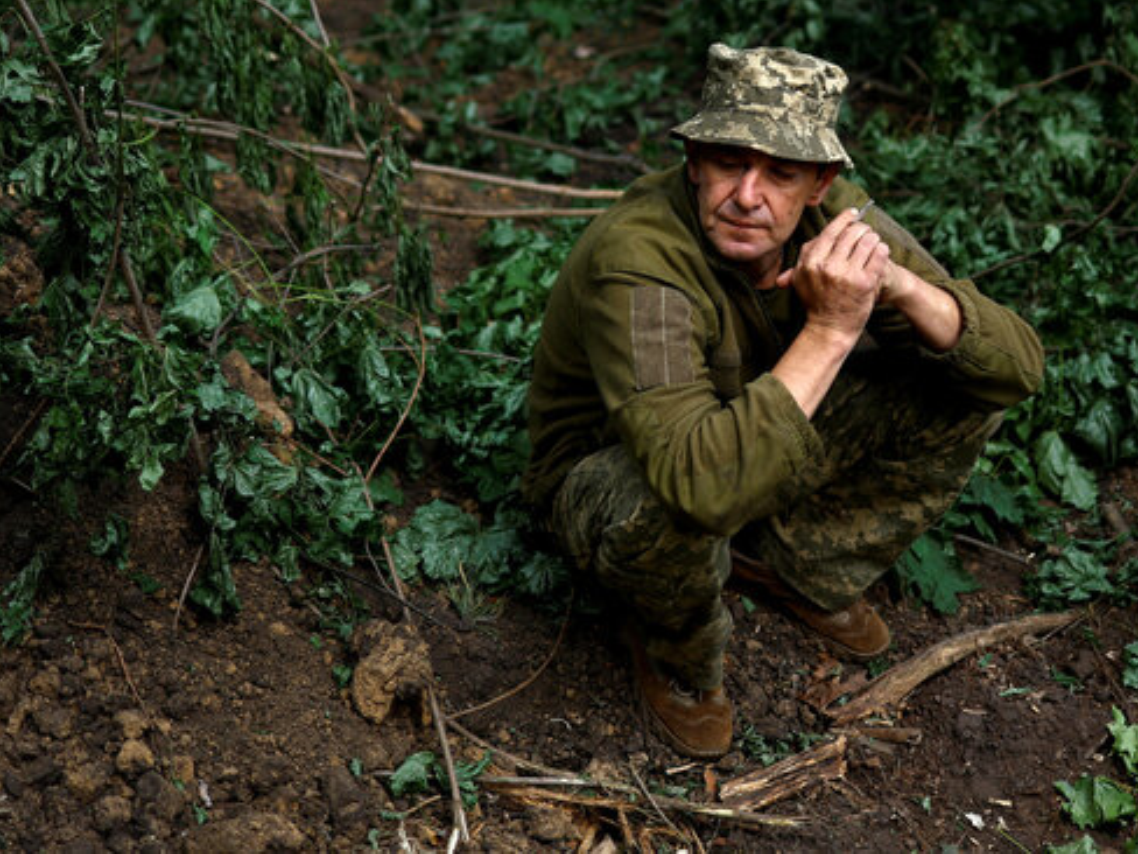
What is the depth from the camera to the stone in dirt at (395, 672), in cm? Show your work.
Opposite edges: (381, 621), (381, 723)
Physical size parallel to the image plane: about 23.0 cm
Size in the image = 723 - 621 = 102 px
Focal length: about 1450 px
Depth = focal length * physical size / size in the image = 1450 * 23.0 / 102 = 327.0 cm
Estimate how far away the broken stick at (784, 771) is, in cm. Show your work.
Opposite edges: (718, 800), (849, 744)
Physical size parallel to the image plane: about 33.3 cm
Size in the image = sqrt((849 - 718)^2 + (800 - 744)^2) = 142 px
Depth = focal length * physical size / size in the image = 1450 * 33.3 / 142 = 340.0 cm
